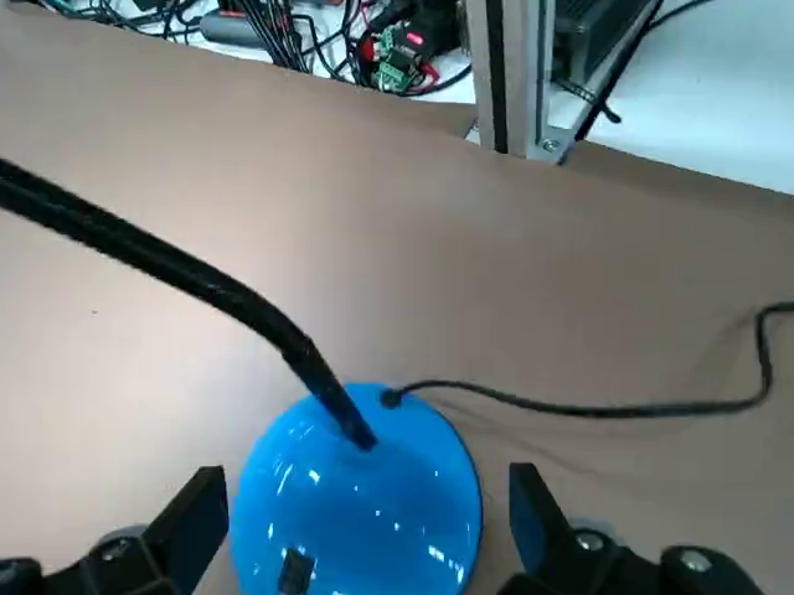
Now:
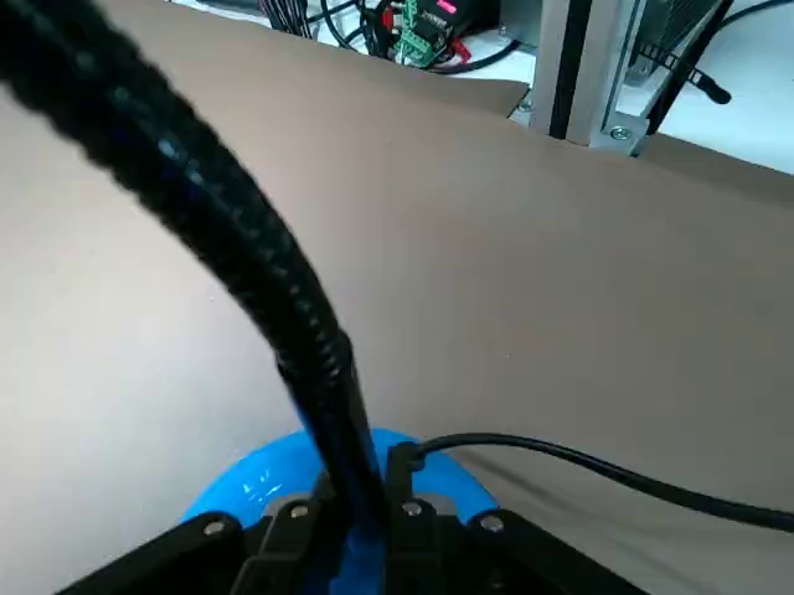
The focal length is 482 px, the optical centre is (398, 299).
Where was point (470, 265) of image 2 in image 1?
[434, 262]
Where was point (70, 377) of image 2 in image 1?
[157, 364]
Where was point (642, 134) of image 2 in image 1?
[568, 144]
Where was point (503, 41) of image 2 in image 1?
[466, 60]
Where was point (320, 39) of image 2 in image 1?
[315, 71]
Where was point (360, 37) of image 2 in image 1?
[347, 66]
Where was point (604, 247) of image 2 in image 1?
[532, 240]
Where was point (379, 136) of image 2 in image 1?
[364, 160]
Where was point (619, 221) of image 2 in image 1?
[545, 218]
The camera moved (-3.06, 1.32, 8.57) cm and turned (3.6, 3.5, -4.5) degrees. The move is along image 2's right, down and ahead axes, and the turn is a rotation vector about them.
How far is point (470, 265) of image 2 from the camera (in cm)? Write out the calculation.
In image 1: (434, 262)
Lens distortion: small
Without the rotation = (434, 262) rotated by (-3.6, -3.5, 4.5) degrees = (406, 294)
Shift in x = 406 − 470 = -64 px
Pixels from centre = 406 − 398 = 8 px
Depth = (focal length × move right − pixels from centre × move ahead) / shift = (482 × (-3.06) − 8 × 8.57) / (-64) = (-1474.92 − 68.56) / (-64) = -1543.48 / (-64) = 24.1 cm
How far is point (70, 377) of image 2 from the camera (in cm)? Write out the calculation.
In image 1: (157, 364)
Lens distortion: small
Without the rotation = (157, 364) rotated by (-3.6, -3.5, 4.5) degrees = (111, 377)
Shift in x = 111 − 70 = 41 px
Pixels from centre = 111 − 398 = -287 px
Depth = (focal length × move right − pixels from centre × move ahead) / shift = (482 × (-3.06) − (-287) × 8.57) / 41 = (-1474.92 − (-2459.59)) / 41 = 984.67 / 41 = 24.0 cm
